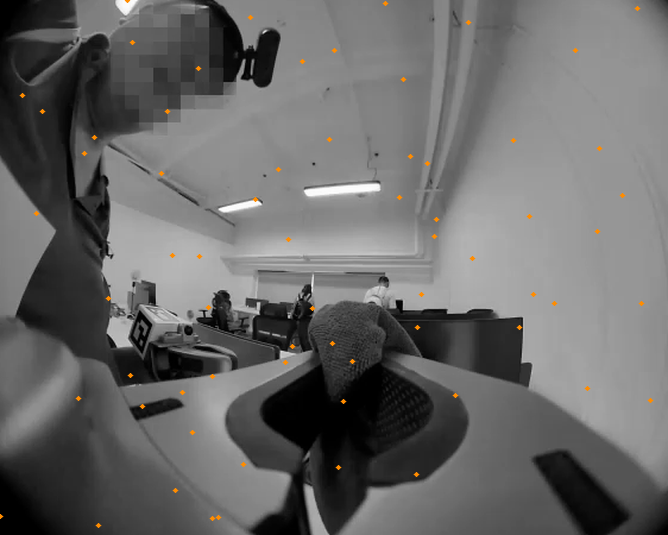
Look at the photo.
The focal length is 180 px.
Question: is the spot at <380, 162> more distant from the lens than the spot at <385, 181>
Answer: Nope

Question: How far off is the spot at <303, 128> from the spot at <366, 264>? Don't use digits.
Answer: Two hundred fifty-six centimetres

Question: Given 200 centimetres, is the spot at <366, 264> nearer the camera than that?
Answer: Nope

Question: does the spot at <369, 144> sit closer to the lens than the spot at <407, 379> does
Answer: Nope

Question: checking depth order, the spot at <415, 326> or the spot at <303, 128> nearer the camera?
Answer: The spot at <415, 326>

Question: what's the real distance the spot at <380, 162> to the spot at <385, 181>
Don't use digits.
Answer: Forty-six centimetres

